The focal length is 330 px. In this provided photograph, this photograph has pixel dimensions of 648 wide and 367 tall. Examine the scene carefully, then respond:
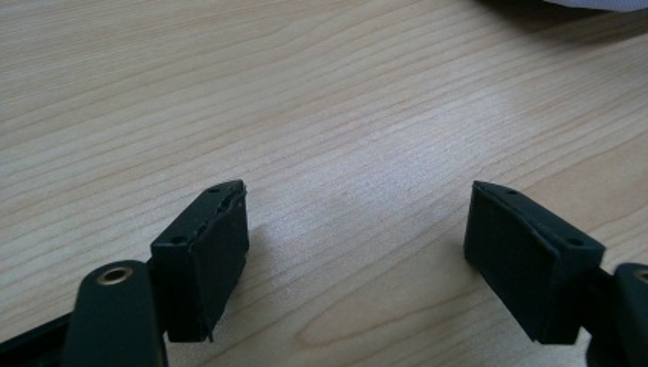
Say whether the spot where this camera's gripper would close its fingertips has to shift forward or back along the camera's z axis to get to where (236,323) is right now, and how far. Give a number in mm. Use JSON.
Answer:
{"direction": "back", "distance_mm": 17}

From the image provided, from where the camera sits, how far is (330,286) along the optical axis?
0.10 m

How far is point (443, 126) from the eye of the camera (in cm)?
13.0

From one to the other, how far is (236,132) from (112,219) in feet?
0.17

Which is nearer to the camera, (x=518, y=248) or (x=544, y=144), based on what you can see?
(x=518, y=248)

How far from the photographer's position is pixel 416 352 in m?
0.09

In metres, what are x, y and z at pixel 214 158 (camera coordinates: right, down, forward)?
(-0.041, -0.010, 0.123)

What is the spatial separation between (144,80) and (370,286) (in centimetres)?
12.7

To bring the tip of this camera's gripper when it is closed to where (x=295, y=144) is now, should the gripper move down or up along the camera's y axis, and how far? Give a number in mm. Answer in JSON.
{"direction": "up", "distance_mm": 22}

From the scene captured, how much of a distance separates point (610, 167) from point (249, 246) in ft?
0.43

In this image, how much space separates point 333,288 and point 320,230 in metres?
0.02

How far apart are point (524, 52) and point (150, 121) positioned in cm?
16.6

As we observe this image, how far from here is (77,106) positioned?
0.14 metres

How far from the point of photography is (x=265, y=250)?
4.20 inches

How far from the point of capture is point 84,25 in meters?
0.16

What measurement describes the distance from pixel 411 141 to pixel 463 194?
0.03m

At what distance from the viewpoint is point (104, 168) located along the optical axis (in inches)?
4.77

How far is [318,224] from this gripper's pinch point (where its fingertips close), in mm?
13

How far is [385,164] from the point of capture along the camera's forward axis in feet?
0.40

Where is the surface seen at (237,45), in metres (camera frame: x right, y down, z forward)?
(-0.040, -0.064, 0.154)

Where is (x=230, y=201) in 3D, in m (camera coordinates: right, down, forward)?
(-0.023, 0.004, 0.082)

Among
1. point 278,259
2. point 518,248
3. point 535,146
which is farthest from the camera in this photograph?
point 535,146

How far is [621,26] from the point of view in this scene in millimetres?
159

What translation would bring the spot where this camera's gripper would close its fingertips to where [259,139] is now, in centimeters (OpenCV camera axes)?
(-3.5, -2.4, 1.4)

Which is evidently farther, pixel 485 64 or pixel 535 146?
pixel 485 64

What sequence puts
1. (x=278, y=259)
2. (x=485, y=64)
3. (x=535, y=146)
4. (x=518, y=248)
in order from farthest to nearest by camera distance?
(x=485, y=64), (x=535, y=146), (x=278, y=259), (x=518, y=248)

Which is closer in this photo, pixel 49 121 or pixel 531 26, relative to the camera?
pixel 49 121
